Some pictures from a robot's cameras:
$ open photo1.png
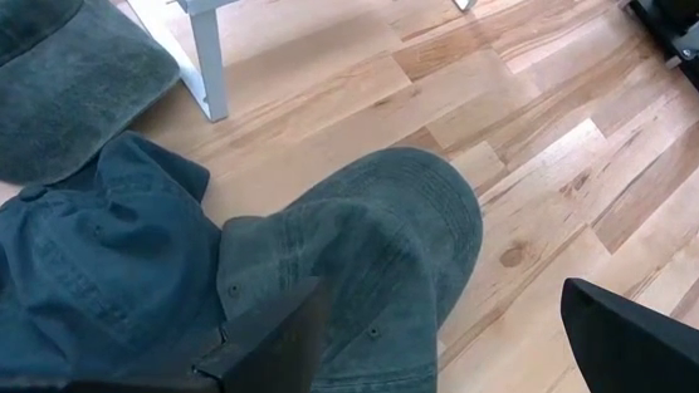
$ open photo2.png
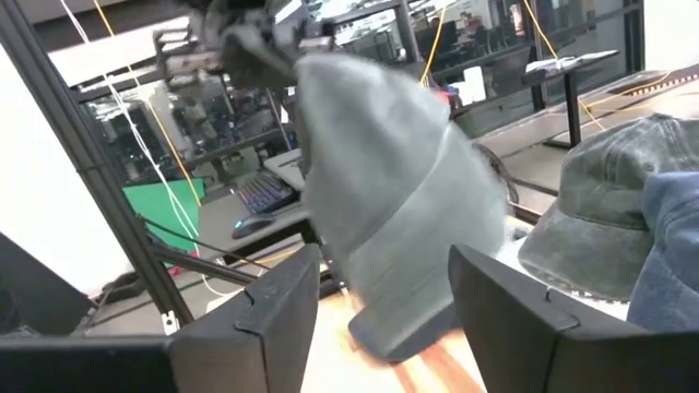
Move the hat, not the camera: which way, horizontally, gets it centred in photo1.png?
right
